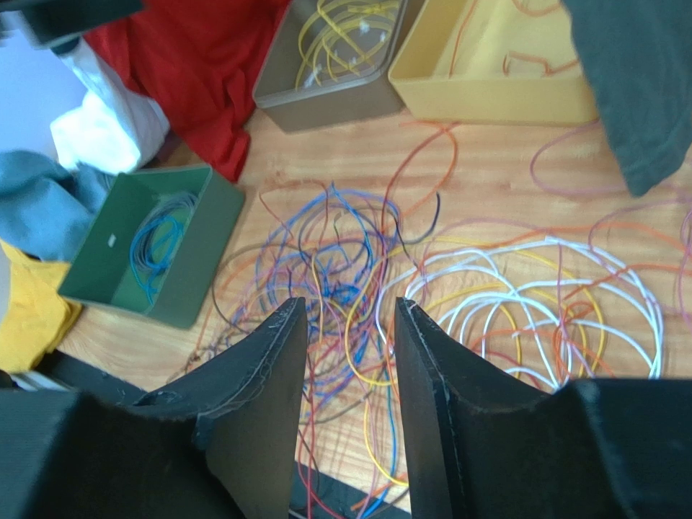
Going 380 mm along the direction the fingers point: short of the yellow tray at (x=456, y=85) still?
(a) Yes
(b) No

(b) No

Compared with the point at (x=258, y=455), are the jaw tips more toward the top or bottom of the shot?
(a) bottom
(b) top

(b) top

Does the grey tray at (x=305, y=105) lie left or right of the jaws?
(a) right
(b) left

(b) left

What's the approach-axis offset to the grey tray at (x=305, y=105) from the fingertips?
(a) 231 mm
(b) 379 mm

(b) 379 mm

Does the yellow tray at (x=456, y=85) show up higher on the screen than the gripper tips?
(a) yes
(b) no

(a) yes

